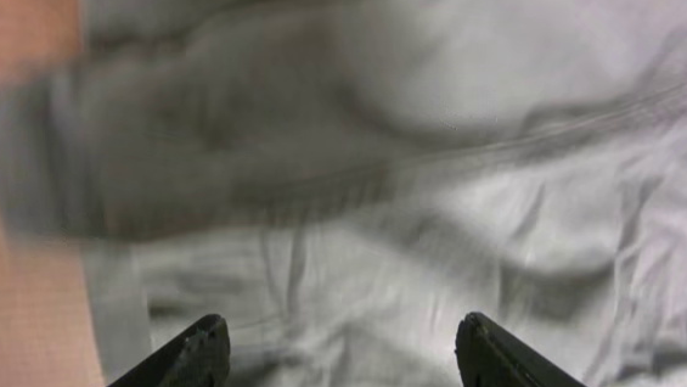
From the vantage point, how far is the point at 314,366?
185 mm

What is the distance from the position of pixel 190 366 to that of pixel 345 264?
0.380ft

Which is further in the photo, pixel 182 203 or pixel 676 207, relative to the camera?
pixel 676 207

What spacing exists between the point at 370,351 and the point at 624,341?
155mm

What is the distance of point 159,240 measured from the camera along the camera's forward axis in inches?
6.53

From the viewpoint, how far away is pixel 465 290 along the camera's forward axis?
0.20m

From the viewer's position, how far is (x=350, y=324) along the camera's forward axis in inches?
7.40

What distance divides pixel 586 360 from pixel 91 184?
26.7cm

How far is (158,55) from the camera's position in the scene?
0.16 metres

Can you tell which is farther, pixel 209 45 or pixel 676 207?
pixel 676 207

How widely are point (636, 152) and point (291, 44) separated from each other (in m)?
0.20

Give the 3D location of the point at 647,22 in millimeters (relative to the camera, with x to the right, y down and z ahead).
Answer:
(167, -94, 214)

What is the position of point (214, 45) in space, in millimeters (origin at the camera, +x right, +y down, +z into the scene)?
(-54, -62, 165)

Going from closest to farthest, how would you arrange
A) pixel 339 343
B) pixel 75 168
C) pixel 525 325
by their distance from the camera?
pixel 75 168
pixel 339 343
pixel 525 325

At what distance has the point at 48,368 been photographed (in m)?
0.16

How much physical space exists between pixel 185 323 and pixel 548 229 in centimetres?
18.6

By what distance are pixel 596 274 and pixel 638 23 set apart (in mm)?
139

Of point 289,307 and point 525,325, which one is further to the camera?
point 525,325

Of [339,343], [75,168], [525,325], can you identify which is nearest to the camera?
[75,168]

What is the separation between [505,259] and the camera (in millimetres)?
204

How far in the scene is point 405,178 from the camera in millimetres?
188

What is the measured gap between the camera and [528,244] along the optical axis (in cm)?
20.7

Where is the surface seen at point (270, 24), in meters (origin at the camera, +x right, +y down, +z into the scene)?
(-0.031, -0.072, 0.169)
